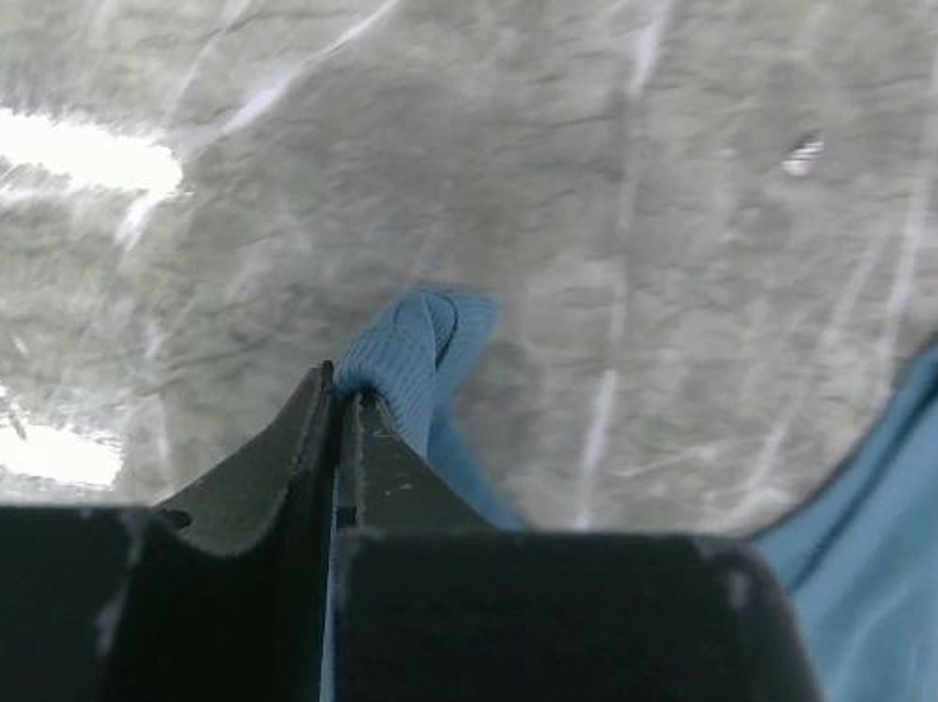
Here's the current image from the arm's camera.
From the tips of the fingers, how far is it to the teal cloth at (871, 559)?
Answer: 20.4 centimetres
